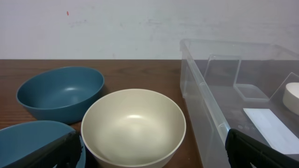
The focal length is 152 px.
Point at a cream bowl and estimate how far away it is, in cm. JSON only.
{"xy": [133, 126], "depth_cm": 31.9}
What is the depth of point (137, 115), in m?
0.336
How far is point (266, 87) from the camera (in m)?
0.418
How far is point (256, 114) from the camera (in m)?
0.365
